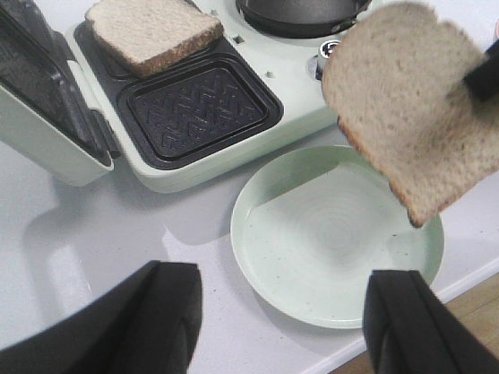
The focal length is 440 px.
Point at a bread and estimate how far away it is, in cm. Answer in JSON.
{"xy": [397, 93], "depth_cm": 29.6}
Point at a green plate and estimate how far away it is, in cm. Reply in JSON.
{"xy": [319, 220], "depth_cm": 40.7}
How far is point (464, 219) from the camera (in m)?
0.413
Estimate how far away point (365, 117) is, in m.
0.306
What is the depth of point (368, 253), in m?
0.387
